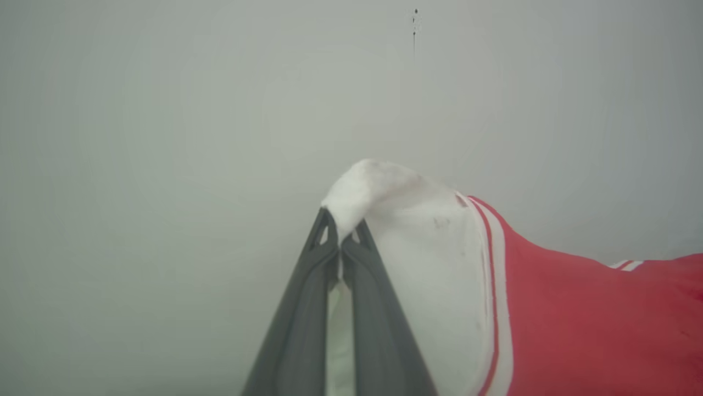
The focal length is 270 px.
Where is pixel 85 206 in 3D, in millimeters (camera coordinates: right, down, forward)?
(-384, 26, 375)

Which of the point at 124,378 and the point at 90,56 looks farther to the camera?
the point at 124,378

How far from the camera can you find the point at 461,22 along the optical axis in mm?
401

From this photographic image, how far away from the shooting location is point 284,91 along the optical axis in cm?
37.4

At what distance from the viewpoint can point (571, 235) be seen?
448 millimetres

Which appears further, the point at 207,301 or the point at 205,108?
the point at 207,301

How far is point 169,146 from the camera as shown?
0.360m

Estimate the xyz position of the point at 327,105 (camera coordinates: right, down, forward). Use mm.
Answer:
(-30, -114, 368)

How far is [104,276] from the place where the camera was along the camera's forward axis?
1.340 ft

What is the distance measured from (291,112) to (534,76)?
370 millimetres

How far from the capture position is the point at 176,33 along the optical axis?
1.170 ft

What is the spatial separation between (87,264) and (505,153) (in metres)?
0.663

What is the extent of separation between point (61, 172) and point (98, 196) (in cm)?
5.7

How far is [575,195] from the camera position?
1.403 ft

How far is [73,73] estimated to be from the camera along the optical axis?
1.109 ft

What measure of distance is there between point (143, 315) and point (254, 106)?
0.395 m

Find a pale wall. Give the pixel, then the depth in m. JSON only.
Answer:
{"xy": [219, 109], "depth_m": 0.352}
